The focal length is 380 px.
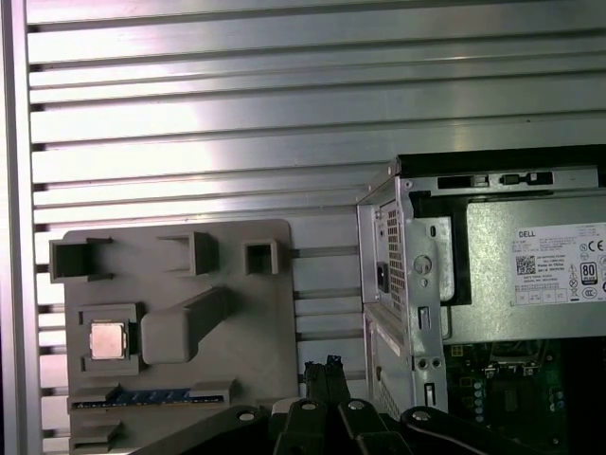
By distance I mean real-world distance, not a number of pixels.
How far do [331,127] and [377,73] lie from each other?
70mm

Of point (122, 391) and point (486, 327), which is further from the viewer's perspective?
point (122, 391)

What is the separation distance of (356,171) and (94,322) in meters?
0.285

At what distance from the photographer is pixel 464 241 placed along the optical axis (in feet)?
0.633

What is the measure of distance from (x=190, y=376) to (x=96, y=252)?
0.492 ft

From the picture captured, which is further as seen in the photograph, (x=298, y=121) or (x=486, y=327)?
(x=298, y=121)

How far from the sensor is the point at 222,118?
367 millimetres

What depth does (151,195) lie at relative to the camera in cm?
36.6

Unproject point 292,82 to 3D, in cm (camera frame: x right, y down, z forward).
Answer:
(-1.1, -14.7, 36.8)

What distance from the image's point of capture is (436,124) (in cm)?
36.5

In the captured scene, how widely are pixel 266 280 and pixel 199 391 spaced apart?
0.378ft

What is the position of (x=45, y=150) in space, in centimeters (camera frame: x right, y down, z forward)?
(-25.7, -8.2, 37.0)

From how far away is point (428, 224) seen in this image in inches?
7.48

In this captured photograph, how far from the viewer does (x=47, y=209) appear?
0.367m

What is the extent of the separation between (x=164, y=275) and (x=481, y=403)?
31.5 cm

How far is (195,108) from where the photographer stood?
36.8 cm

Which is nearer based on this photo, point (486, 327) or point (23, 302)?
point (486, 327)

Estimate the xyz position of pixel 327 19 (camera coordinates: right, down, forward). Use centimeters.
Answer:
(2.4, -21.1, 36.9)

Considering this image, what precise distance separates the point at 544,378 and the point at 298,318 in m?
0.231

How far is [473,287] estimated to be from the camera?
20.1 cm

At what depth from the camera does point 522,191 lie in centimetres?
19.4
